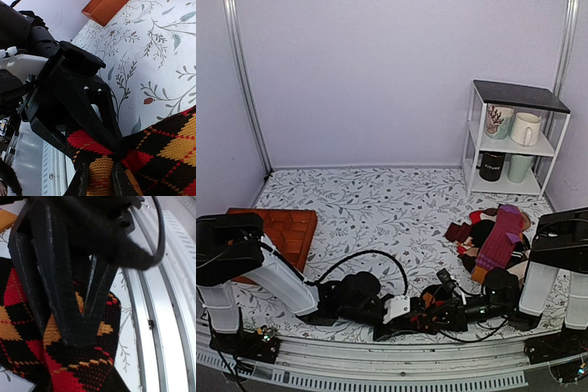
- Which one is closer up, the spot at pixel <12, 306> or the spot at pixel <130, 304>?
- The spot at pixel <12, 306> is closer to the camera.
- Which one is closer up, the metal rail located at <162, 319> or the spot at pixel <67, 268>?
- The spot at pixel <67, 268> is closer to the camera.
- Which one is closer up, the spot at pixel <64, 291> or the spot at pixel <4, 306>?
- The spot at pixel <64, 291> is closer to the camera.
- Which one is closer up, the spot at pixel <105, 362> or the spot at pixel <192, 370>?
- The spot at pixel <105, 362> is closer to the camera.
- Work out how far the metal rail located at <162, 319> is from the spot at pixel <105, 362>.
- ~8.1 cm
